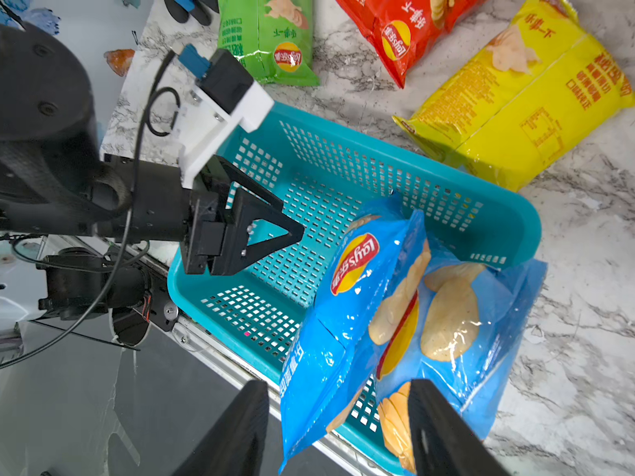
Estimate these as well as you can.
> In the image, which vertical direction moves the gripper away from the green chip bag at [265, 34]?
Down
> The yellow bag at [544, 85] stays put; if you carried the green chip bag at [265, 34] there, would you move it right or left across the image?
Right
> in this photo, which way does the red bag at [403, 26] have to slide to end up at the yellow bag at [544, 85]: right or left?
Right
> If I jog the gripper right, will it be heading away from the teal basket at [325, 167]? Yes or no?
Yes
